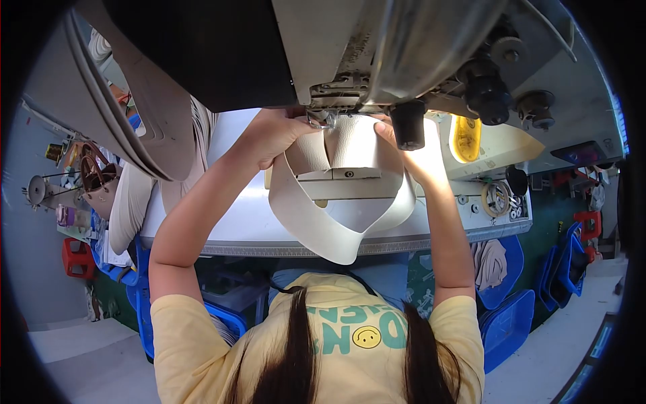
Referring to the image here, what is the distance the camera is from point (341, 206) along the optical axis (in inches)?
16.65

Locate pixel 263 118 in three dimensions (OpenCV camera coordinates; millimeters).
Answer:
(-60, -93, 202)

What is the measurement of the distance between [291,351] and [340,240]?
5.87 inches

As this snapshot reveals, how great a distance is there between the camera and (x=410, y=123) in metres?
0.11

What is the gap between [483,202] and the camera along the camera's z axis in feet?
1.28

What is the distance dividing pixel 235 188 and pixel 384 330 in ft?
0.87

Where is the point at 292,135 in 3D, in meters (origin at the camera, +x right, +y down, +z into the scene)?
(-0.028, -0.075, 0.210)

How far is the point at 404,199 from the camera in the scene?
0.26m

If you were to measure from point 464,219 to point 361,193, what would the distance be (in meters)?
0.26

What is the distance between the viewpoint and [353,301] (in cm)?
35.0

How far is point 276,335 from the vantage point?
0.21m

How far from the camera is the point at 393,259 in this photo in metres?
0.54

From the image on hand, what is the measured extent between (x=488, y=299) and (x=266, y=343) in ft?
4.53

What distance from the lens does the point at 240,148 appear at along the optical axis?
20.0 cm

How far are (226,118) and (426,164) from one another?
48.0cm

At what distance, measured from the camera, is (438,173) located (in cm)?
22.4

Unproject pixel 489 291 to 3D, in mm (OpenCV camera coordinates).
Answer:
(1146, 578, 946)
